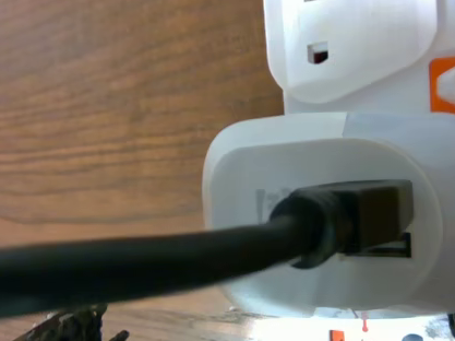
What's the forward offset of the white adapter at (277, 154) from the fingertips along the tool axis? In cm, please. 0.6 cm
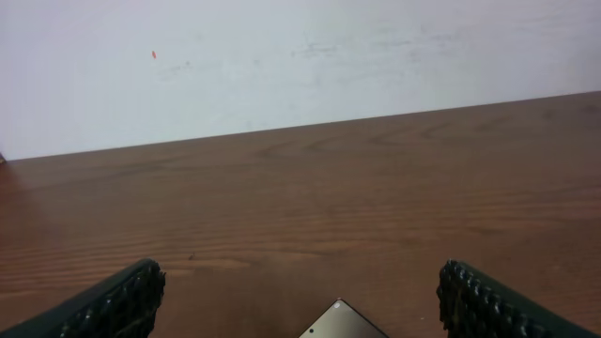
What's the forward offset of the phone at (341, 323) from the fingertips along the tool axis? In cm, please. 9.3 cm
